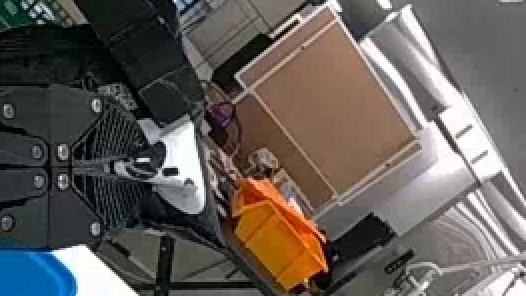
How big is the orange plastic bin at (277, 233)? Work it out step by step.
Actual size: about 35.4 cm
Edge pixels: (240, 190), (313, 273)
Size in the image = sqrt((313 - 240)^2 + (273 - 190)^2) = 111 px
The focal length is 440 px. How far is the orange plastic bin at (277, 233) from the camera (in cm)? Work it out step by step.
Distance = focal length * actual size / size in the image = 440 * 35.4 / 111 = 140.3 cm
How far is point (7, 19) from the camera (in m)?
2.56
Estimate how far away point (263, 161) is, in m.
3.14
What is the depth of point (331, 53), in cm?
342.4
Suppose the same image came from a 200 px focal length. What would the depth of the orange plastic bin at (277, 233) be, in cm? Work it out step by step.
Distance = focal length * actual size / size in the image = 200 * 35.4 / 111 = 63.8 cm
